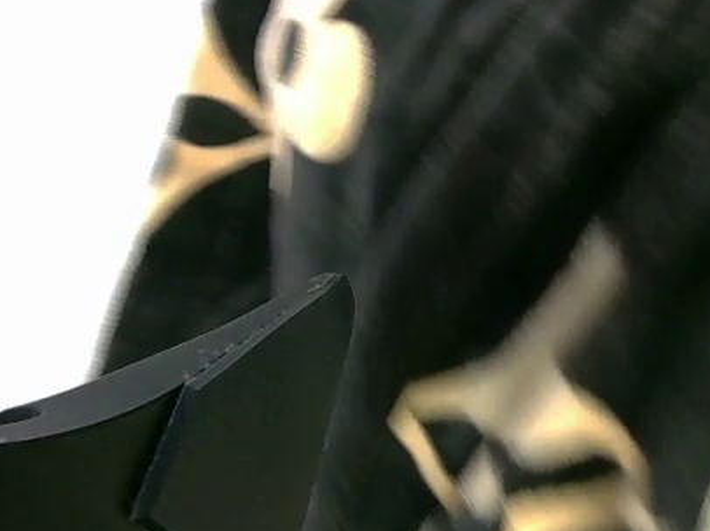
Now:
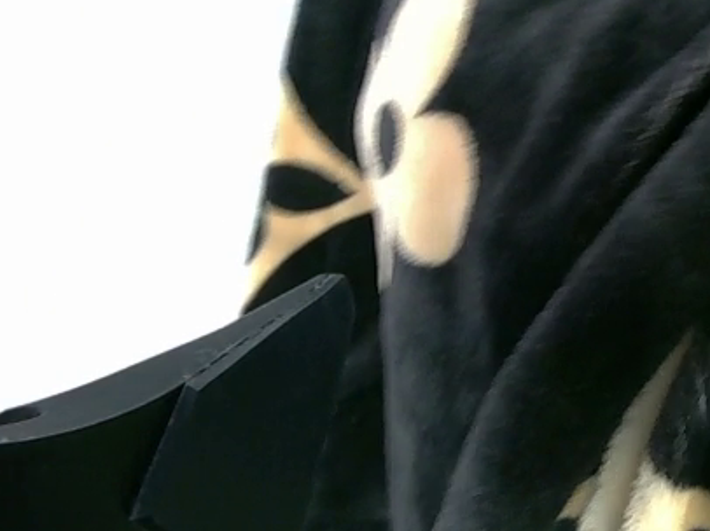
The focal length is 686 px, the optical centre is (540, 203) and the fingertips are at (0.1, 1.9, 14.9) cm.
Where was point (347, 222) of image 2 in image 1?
[254, 159]
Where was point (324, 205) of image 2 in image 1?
[234, 140]
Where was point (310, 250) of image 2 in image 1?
[220, 185]
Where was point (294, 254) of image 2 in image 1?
[204, 188]
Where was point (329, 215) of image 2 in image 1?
[238, 151]
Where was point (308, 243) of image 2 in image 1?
[218, 179]
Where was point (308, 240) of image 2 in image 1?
[218, 175]
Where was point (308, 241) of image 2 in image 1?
[218, 177]
